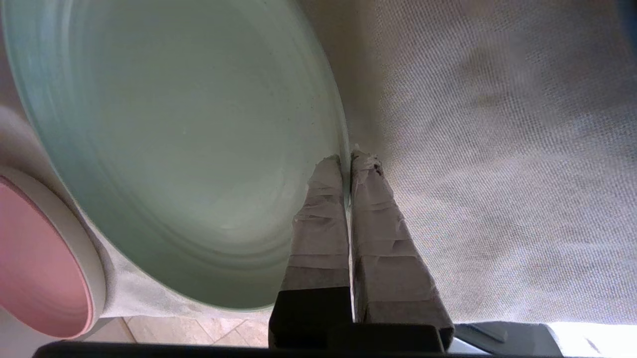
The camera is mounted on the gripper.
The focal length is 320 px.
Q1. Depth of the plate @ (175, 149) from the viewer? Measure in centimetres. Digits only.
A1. 20.1

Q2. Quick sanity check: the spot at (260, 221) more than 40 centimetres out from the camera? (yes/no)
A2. No

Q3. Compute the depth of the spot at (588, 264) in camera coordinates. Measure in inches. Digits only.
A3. 4.9

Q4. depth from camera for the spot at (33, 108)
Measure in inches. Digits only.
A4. 7.4

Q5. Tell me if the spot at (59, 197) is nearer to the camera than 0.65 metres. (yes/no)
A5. Yes

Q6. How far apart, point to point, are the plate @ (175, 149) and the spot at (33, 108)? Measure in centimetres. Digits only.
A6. 8.3

